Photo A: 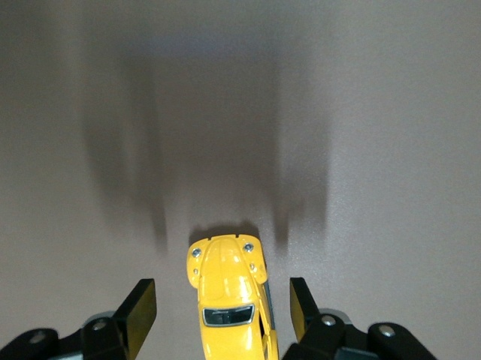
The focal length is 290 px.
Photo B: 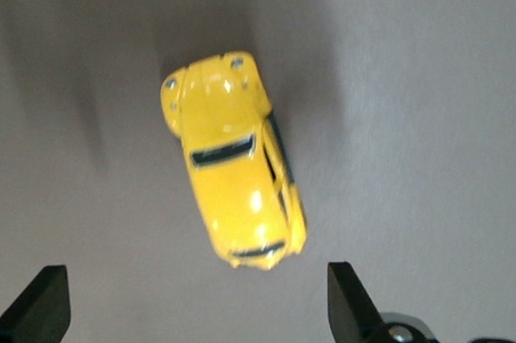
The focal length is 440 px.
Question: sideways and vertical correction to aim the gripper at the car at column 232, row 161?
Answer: right 1.2 cm, then up 3.5 cm

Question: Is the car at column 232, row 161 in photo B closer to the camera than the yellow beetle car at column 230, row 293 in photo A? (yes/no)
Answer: no

